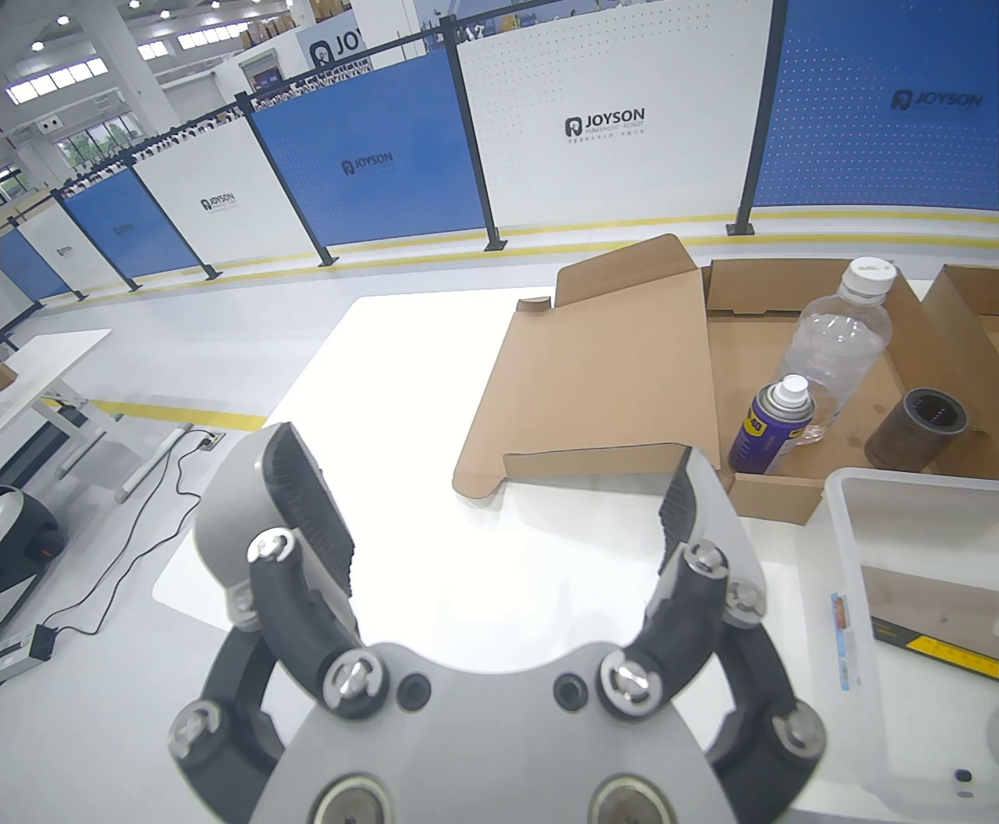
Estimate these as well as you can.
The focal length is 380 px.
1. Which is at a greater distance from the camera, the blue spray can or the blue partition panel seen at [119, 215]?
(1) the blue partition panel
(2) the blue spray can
1
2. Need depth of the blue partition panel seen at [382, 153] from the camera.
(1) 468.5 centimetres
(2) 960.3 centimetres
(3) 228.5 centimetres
3
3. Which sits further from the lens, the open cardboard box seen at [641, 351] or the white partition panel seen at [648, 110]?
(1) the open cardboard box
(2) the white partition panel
2
